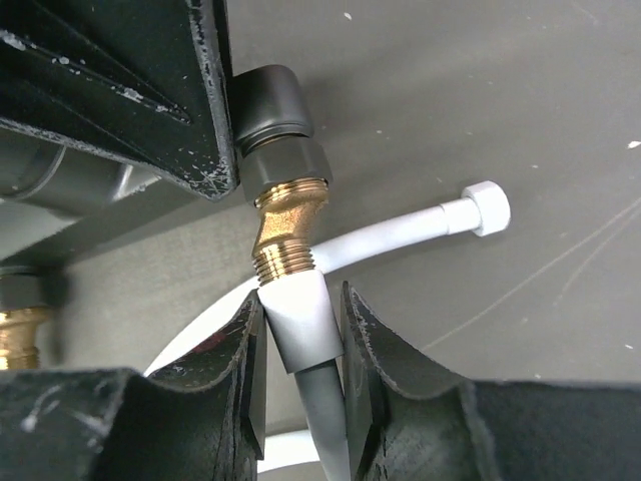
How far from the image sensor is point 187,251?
198 mm

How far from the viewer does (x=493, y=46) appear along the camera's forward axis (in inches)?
7.92

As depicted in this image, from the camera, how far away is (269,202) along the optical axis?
0.412 ft

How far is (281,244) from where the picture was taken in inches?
4.79

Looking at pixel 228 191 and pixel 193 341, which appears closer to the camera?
pixel 228 191

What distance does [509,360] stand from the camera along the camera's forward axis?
7.64 inches

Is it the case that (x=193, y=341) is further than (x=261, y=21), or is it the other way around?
(x=261, y=21)

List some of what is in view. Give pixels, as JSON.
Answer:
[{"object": "brass thread", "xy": [287, 235]}]

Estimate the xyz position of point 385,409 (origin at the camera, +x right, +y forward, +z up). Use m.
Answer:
(0.010, 0.061, -0.026)

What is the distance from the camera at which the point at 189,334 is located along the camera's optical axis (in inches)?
7.20

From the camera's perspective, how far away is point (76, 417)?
0.030 meters

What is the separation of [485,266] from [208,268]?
0.456 feet

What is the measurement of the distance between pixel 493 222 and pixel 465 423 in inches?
6.43

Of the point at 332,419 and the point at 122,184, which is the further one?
the point at 122,184

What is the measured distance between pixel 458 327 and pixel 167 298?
0.146 metres

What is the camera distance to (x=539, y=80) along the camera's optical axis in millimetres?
200

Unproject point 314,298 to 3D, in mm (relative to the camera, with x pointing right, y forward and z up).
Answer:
(-2, 117, -16)

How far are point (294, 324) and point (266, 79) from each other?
0.081 meters
